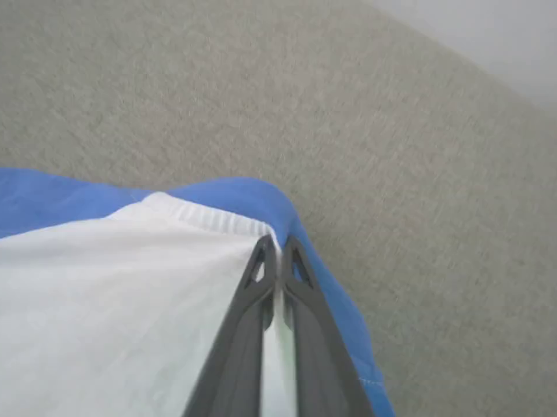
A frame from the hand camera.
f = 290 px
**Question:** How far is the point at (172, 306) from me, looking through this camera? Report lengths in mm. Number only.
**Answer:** 131

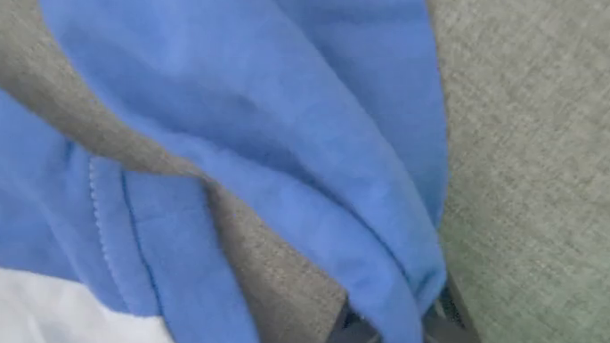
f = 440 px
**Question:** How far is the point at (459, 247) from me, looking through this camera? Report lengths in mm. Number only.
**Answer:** 91

